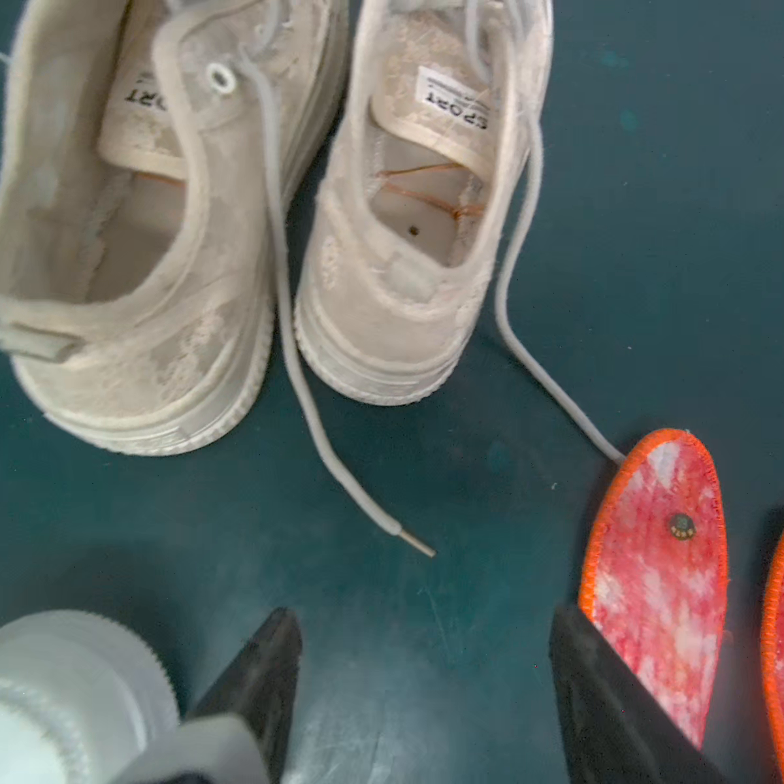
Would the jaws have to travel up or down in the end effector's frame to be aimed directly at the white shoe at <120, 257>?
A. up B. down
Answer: A.
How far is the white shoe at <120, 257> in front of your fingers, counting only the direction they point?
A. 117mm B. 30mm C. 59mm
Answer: A.
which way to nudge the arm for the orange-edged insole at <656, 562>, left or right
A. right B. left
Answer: A.
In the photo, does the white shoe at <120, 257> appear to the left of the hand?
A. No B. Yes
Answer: B.
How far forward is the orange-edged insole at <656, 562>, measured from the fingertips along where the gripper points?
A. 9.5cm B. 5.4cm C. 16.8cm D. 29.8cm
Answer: A.
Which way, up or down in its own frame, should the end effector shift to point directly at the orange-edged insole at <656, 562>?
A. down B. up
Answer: A.
